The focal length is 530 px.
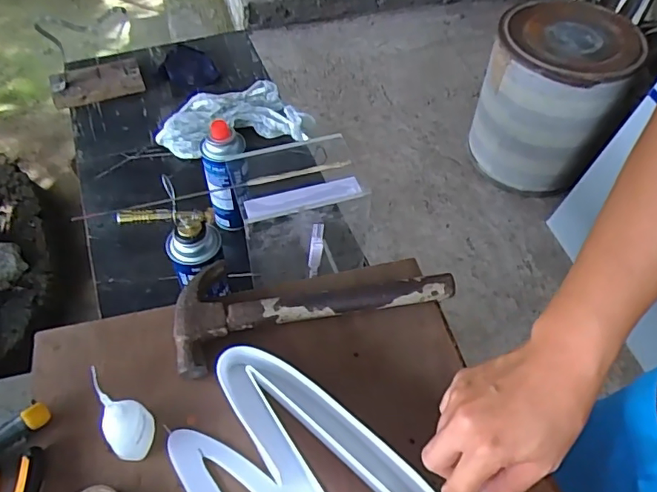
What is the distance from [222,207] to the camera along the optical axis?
2.784ft

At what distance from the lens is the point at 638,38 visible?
149.9 centimetres

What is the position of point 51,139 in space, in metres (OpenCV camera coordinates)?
(-0.951, -0.365, 1.814)

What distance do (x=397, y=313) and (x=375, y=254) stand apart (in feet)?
3.29

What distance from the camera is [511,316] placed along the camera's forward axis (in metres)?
1.41

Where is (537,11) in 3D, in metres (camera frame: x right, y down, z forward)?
(0.613, -0.690, 1.552)

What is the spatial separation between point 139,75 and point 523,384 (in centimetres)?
99.5

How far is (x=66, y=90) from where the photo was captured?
105.6 cm

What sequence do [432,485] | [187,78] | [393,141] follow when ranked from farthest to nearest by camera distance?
[393,141]
[187,78]
[432,485]

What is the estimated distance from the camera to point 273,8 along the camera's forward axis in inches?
84.78

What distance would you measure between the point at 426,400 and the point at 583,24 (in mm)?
1425

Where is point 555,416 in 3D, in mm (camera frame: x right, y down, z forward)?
(158, 118, 368)

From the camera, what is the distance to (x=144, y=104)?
106.6 cm

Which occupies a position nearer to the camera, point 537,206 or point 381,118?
point 537,206

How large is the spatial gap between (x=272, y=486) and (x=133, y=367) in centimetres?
18.1

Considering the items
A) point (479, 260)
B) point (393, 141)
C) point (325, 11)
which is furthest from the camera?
point (325, 11)

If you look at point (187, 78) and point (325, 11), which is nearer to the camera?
point (187, 78)

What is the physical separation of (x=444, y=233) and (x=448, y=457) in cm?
123.9

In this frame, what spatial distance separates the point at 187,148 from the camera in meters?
0.96

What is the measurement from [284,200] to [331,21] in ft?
6.21

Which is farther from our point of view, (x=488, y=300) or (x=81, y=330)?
(x=488, y=300)

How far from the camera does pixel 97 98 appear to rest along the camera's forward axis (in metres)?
1.05

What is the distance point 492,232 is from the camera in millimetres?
1612
